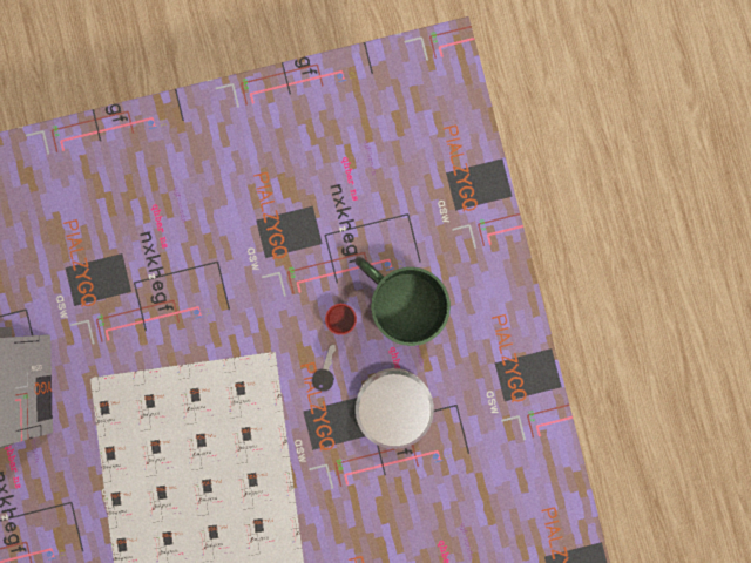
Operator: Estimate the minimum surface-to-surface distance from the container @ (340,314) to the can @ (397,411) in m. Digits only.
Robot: 0.055
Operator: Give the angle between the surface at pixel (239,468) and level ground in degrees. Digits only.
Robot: 0
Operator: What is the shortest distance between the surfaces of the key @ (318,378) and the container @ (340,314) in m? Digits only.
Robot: 0.015
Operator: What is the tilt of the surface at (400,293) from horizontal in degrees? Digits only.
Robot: 0
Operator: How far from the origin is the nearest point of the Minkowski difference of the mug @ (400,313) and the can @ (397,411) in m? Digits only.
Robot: 0.031
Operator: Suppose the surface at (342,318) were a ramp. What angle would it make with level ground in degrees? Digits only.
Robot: 0
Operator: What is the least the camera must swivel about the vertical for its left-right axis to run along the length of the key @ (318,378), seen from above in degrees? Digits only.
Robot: 82
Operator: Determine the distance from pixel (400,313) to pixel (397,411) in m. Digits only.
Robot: 0.110
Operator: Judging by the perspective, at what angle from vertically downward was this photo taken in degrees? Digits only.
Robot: 2
